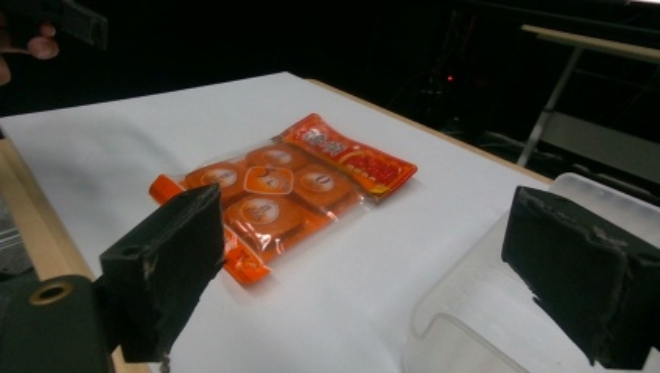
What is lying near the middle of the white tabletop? It is an orange and red packet with round items inside.
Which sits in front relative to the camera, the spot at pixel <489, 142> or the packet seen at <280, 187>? packet seen at <280, 187>
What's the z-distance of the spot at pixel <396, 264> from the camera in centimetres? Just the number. 31
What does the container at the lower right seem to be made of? It seems to be made of clear plastic.
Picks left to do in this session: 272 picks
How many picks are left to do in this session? 272 picks
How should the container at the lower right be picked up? Gently, by its rim
